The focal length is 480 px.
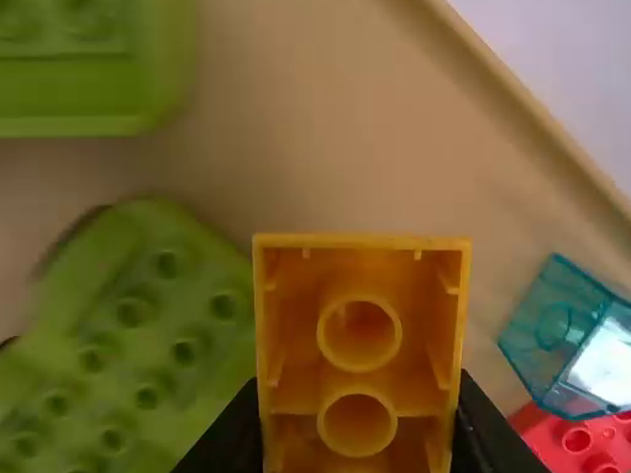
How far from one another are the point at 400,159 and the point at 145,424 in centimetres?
9.6

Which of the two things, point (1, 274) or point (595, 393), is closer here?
point (595, 393)

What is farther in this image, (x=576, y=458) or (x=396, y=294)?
(x=576, y=458)

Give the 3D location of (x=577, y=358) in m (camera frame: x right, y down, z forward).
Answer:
(0.066, 0.031, 0.117)

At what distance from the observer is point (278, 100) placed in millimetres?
124

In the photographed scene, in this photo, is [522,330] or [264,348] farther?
[522,330]

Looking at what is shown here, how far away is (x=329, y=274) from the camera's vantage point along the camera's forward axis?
0.276 feet

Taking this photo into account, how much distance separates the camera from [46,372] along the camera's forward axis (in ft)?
0.42

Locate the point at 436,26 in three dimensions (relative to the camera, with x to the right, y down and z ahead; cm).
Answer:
(3.0, -5.2, 11.7)

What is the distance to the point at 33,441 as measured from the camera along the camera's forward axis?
0.434 ft

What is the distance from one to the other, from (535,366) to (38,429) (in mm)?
132

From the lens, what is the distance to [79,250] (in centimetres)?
12.5

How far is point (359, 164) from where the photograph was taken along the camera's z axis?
0.13 meters

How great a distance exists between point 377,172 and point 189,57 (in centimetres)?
5.6

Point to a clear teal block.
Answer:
(606, 340)

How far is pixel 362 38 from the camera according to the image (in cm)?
11.8

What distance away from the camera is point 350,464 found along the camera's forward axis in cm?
8.1

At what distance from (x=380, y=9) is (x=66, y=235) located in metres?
0.10
